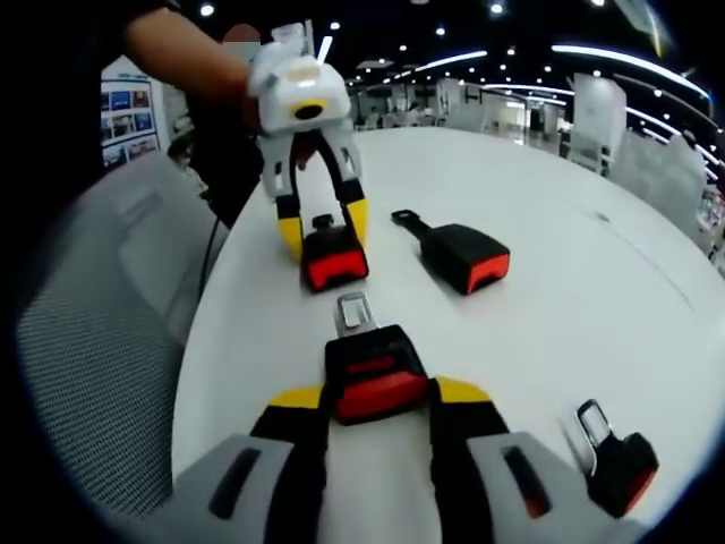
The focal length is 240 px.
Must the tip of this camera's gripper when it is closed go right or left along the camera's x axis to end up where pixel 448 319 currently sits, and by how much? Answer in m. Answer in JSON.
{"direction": "right", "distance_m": 0.049}

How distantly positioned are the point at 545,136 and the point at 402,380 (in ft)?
20.669

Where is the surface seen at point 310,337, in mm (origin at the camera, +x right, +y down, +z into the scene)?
(-42, 41, 158)

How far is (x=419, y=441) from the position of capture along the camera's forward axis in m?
0.099

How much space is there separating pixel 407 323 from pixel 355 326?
0.035 metres

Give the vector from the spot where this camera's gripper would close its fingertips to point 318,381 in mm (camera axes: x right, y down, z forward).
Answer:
(-35, 0, 6)

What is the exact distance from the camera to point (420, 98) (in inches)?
187.88

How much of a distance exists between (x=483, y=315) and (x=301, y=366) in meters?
0.129

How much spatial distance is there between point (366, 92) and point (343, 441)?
6.946 metres

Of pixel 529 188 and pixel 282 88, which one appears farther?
pixel 529 188

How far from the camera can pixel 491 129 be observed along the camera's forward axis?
15.001 ft

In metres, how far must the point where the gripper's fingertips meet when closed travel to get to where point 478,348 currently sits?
0.068

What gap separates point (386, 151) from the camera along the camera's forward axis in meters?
0.675

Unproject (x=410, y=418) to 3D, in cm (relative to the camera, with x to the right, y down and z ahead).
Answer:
(2.1, 7.4, 10.9)

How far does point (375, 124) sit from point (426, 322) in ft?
20.123

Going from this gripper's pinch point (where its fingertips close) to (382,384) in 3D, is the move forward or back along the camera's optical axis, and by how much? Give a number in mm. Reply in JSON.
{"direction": "back", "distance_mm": 20}

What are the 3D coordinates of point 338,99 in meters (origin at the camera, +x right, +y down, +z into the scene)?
(-0.025, -0.138, 0.146)

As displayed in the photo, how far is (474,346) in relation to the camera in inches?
5.47

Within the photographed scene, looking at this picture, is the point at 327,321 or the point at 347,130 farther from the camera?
the point at 347,130

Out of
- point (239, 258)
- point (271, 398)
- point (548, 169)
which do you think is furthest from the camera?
point (548, 169)

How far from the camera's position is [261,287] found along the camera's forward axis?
207mm

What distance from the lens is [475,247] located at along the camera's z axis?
17.1 centimetres

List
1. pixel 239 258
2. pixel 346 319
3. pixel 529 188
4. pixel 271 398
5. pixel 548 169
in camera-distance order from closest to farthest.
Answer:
pixel 271 398, pixel 346 319, pixel 239 258, pixel 529 188, pixel 548 169

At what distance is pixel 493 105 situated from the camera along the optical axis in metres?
4.207

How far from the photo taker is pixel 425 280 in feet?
0.631

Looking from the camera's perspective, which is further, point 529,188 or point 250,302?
point 529,188

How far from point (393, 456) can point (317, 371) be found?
6.9 cm
